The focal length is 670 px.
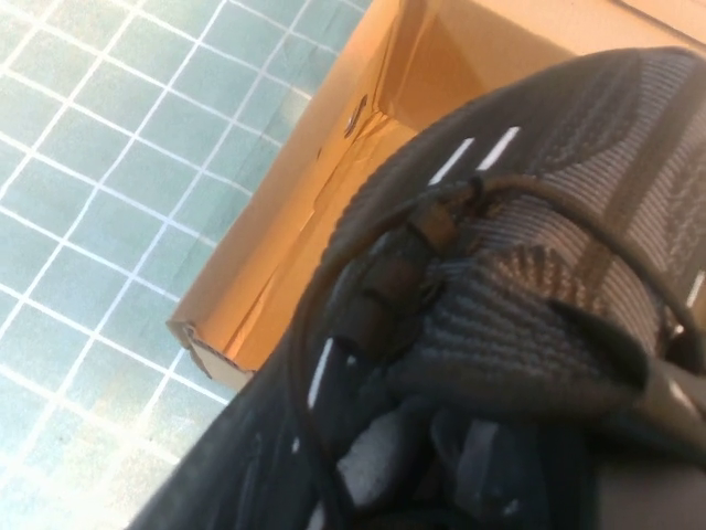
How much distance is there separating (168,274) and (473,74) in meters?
0.213

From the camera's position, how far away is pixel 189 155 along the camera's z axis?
16.96 inches

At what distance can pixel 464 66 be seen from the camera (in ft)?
1.190

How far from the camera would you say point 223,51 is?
0.453 metres

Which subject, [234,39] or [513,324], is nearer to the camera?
[513,324]

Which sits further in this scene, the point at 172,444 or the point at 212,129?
the point at 212,129

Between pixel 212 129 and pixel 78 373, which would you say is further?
pixel 212 129

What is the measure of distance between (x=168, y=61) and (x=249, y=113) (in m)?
0.065

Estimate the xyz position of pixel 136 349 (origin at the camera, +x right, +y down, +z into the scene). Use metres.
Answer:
(-0.125, 0.041, 0.394)

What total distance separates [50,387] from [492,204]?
1.028ft

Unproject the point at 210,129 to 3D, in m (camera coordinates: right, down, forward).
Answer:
(-0.091, -0.097, 0.437)

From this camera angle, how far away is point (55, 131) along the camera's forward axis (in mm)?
426

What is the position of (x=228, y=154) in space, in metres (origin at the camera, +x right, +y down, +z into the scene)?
(-0.078, -0.081, 0.434)

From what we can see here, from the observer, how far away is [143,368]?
39.1 centimetres

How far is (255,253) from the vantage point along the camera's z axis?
29.4 centimetres

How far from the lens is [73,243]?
16.06 inches

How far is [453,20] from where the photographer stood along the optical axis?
0.337 m

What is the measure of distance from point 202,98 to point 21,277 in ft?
0.521

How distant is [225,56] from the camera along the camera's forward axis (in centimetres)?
45.2

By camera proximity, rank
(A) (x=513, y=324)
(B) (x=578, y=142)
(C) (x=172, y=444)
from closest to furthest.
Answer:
(A) (x=513, y=324) → (B) (x=578, y=142) → (C) (x=172, y=444)

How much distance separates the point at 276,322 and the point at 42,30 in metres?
0.253

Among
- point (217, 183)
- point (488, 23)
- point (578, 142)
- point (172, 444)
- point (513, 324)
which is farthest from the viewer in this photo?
point (217, 183)

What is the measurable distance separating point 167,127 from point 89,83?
5.8 cm
